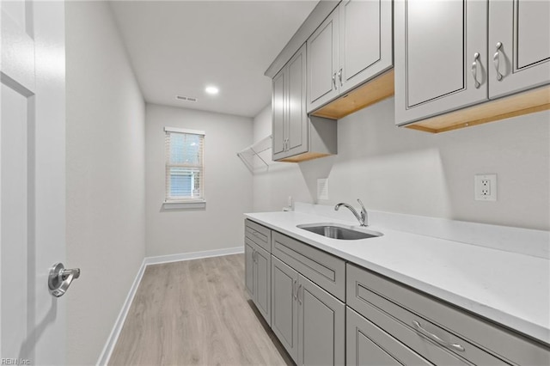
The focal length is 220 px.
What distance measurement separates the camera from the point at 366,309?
2.95ft

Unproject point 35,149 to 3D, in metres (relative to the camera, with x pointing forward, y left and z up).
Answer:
(0.51, 0.55, 0.08)

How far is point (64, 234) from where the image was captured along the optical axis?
66 cm

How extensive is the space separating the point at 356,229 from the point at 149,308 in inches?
86.2

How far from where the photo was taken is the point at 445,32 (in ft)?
3.06

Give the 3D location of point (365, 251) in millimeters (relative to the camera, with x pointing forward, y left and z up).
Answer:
(1003, -406, -306)

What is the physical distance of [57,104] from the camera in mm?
616

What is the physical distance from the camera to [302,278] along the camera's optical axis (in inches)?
53.1

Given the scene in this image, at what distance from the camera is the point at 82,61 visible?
1234mm

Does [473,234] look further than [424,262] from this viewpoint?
Yes

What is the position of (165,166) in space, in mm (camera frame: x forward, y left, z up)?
(3754, 1836, 281)

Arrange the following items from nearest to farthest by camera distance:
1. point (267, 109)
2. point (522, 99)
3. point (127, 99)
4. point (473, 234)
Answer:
point (522, 99) → point (473, 234) → point (127, 99) → point (267, 109)

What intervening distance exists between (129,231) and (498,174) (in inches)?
117

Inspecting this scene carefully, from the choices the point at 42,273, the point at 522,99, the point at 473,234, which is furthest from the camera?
the point at 473,234

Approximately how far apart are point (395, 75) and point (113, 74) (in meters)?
2.06

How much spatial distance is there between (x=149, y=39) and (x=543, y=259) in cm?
301

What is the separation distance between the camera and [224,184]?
13.6ft

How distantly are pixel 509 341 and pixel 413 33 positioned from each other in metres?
1.19

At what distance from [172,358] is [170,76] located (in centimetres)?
287

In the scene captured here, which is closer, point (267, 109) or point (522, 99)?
point (522, 99)

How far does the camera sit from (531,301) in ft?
1.86

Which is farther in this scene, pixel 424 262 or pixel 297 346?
pixel 297 346

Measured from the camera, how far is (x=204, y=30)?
197 centimetres
